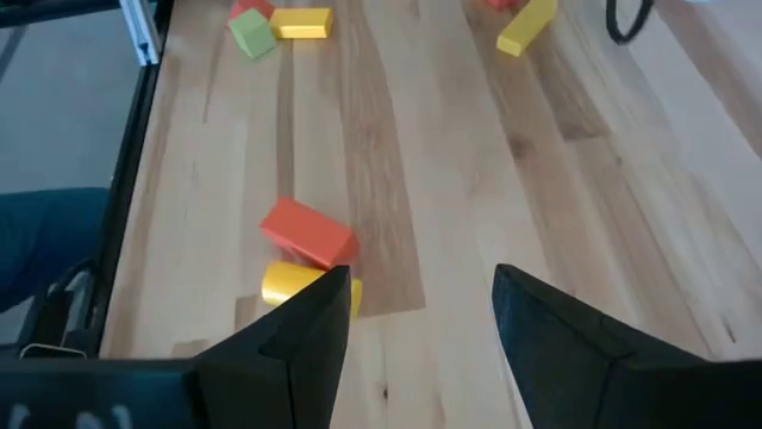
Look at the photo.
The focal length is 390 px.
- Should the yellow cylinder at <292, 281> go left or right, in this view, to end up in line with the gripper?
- right
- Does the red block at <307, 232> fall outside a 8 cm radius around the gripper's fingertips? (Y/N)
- Y
